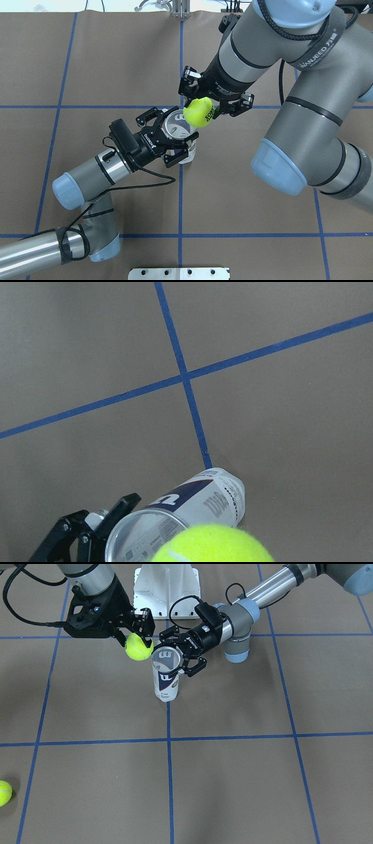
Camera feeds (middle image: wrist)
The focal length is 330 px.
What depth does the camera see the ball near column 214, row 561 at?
Approximately 5.4 in.

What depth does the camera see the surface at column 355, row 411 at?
Approximately 14.8 in.

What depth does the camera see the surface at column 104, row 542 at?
Approximately 9.4 in.

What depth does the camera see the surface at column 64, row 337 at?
Approximately 19.0 in.

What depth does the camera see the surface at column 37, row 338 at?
Approximately 19.6 in.

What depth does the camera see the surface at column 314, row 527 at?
Approximately 15.6 in.

